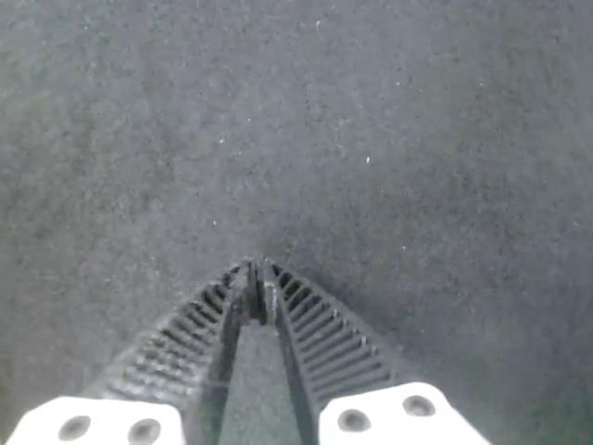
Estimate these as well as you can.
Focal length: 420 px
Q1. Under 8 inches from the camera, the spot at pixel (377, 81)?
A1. Yes

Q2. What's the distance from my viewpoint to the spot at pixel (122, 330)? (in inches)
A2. 5.5 inches

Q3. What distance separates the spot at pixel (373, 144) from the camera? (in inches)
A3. 5.5 inches

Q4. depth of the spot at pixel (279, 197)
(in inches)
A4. 5.5 inches

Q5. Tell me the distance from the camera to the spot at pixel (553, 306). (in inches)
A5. 5.4 inches

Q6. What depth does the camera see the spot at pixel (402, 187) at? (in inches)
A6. 5.5 inches

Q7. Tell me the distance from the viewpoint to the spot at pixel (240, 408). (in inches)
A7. 5.4 inches

